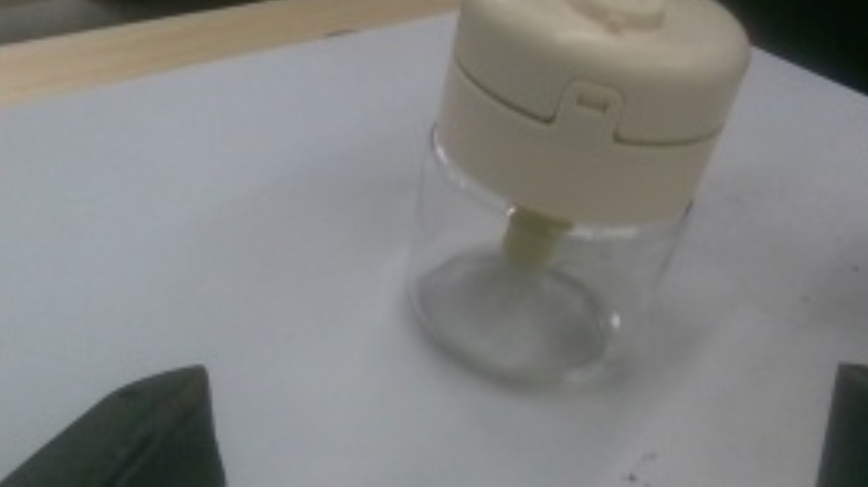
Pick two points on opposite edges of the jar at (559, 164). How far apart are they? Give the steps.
Real size ≈ 7.5 cm
Edge pixels: (433, 133), (693, 198)
Apparent size = √((693 - 433)² + (198 - 133)²) = 268 px
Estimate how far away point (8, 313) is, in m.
0.229
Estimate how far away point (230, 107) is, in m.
0.341
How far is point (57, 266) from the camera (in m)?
0.247
